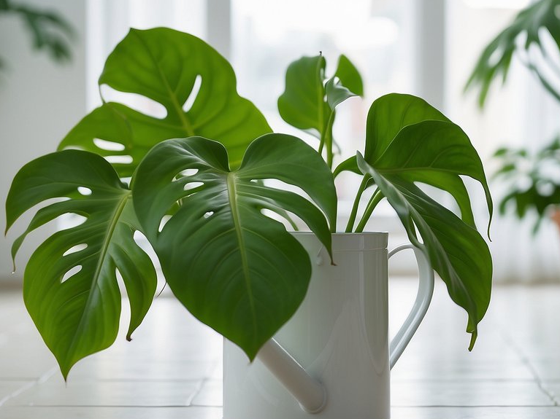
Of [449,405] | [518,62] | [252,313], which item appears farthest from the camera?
[518,62]

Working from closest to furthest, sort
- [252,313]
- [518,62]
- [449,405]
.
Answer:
[252,313] < [449,405] < [518,62]

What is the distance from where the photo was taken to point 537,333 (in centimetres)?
240

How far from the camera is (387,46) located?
14.0 ft

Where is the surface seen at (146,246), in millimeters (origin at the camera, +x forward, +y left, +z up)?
(4189, 596, -167)

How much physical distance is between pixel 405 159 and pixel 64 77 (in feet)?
10.00

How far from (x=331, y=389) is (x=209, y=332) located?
1199mm

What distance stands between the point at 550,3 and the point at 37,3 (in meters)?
2.16

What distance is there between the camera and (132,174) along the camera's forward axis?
1.36 metres

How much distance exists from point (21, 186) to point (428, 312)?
1.90 m

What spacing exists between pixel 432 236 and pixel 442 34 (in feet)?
10.2

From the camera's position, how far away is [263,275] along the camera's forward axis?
40.3 inches

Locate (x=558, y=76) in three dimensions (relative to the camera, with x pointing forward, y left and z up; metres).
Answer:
(3.78, -1.13, 0.54)

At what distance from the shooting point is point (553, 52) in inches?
156

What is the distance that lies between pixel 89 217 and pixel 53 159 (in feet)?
0.32

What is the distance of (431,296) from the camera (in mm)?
1292

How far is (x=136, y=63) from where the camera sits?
1292 mm

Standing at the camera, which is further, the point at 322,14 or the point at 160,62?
the point at 322,14

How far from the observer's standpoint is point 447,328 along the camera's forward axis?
2.50 metres

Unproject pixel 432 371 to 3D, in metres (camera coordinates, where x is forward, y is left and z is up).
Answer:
(1.82, -0.30, -0.32)

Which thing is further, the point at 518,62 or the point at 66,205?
the point at 518,62

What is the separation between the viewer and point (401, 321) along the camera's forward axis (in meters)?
2.72

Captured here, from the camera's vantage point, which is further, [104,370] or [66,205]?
[104,370]
